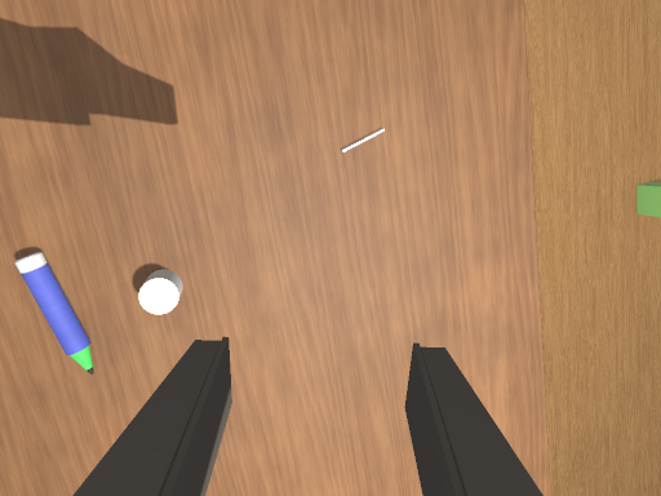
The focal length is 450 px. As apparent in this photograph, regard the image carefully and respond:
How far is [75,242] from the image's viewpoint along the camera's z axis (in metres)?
0.300

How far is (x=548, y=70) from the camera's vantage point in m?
1.219

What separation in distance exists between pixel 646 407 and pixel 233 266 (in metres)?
1.784

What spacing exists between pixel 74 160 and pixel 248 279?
0.138 metres

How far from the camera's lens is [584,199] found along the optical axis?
4.358 feet

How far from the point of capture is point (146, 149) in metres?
0.297

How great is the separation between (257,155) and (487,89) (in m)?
0.184

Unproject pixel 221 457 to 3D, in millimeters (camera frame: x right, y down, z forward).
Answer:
(-85, 164, 355)

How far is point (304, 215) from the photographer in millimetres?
329

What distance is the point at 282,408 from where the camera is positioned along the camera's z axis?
1.172ft

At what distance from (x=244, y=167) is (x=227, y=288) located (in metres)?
0.089

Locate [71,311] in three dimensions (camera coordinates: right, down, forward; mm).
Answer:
(-172, 42, 300)

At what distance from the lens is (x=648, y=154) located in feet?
4.413

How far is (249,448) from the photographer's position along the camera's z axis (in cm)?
35.8
